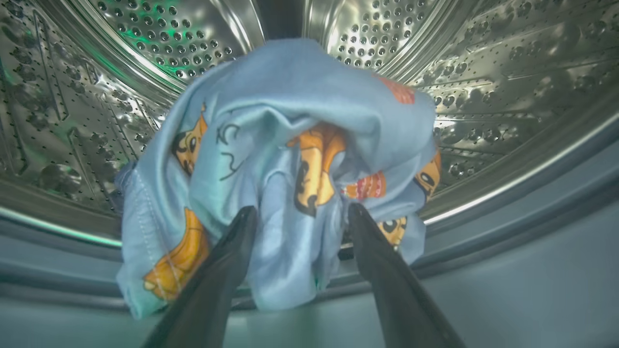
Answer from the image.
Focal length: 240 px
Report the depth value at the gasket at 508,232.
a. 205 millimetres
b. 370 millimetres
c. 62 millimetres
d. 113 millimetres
d
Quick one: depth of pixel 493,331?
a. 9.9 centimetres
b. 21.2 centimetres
a
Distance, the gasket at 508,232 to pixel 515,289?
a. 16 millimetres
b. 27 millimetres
b
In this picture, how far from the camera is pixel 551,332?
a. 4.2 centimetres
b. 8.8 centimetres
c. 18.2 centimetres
b
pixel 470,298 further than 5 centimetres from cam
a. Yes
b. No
a
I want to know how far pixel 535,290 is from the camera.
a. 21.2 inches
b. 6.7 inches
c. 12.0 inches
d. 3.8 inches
d
